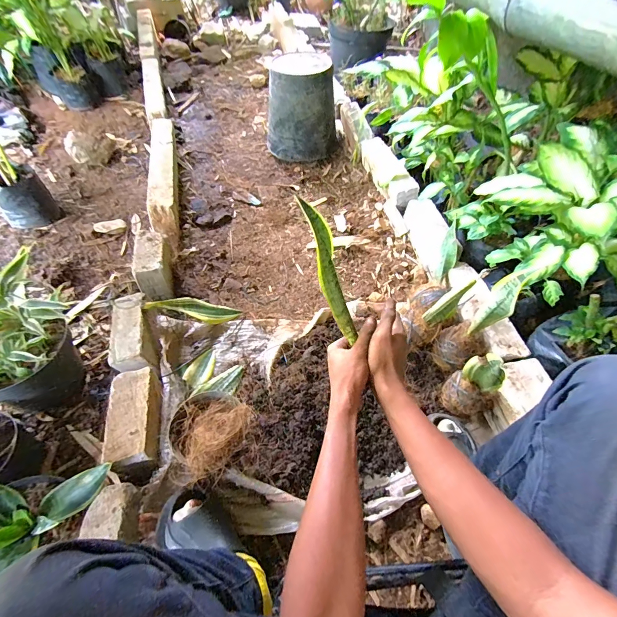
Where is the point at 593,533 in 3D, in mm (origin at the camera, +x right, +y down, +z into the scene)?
(263, 208, 316)

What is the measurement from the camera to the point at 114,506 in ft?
1.865

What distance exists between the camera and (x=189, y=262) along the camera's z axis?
42.71 inches

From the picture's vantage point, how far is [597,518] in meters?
0.314

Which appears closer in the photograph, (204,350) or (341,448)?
(341,448)

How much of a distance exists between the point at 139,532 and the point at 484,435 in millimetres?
710

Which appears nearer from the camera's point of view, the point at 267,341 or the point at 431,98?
the point at 267,341

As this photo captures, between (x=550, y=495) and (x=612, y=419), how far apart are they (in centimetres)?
10.2

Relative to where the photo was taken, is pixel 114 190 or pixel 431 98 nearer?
pixel 431 98

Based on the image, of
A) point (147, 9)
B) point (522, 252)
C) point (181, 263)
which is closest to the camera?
point (522, 252)

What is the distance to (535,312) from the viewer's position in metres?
0.889

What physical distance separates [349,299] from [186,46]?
2099mm

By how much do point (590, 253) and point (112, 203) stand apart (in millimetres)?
1442

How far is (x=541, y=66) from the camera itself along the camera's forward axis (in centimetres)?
77.8

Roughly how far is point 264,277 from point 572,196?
801 mm

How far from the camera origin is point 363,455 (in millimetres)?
747

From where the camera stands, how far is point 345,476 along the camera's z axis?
1.265 ft

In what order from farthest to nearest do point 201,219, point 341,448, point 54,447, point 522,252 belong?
point 201,219 > point 522,252 > point 54,447 > point 341,448

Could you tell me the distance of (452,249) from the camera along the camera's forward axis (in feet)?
3.107

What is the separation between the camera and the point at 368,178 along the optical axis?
4.570ft

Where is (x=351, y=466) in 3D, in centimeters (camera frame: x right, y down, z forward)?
(5.0, 18.4, 39.8)

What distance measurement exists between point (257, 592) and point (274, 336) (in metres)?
0.565
